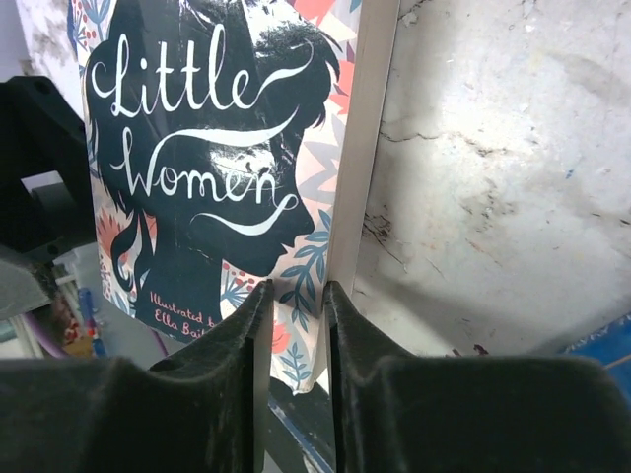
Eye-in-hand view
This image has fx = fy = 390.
[request] Are my fingertips within 0.03 m of the book @ (233, 110)?
[reply] No.
